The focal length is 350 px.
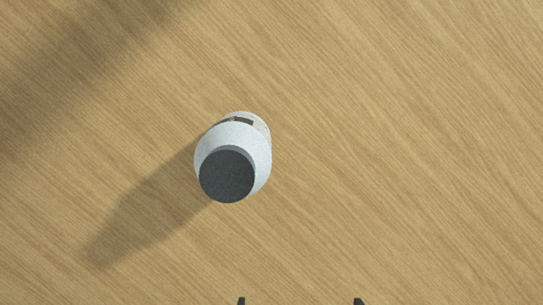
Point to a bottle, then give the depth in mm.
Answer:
[234, 158], 184 mm

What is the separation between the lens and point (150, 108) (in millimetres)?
279

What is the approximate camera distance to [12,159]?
28.8 centimetres

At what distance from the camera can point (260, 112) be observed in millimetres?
280

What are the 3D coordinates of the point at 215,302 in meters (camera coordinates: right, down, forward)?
(-0.051, 0.137, 0.319)

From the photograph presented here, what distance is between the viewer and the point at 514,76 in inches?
10.84

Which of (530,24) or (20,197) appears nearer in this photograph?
(530,24)

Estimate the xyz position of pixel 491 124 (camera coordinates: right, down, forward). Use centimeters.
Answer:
(17.9, -2.2, 28.4)

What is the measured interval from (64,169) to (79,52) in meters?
0.096

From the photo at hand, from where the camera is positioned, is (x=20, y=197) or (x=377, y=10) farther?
(x=20, y=197)

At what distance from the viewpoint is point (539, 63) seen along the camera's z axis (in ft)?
0.896

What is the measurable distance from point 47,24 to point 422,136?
0.306m

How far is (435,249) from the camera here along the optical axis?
308mm

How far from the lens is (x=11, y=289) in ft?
1.032

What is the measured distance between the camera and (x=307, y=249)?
30.8 cm

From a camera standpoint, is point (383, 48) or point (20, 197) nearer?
point (383, 48)

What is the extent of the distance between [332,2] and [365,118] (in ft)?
0.301

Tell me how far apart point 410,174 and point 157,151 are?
0.211m
